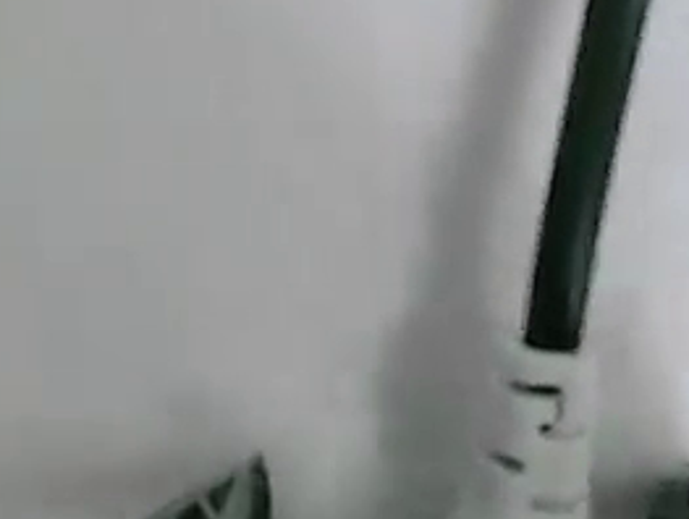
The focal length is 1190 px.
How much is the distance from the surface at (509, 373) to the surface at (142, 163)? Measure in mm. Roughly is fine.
43
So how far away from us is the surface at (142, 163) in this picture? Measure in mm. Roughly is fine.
122
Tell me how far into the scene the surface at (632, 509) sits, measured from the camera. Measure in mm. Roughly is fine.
134
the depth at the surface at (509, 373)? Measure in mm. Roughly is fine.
120
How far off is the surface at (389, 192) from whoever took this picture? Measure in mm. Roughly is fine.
124
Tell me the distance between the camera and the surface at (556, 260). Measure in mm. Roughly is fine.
115
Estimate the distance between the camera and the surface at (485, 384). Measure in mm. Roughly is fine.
133
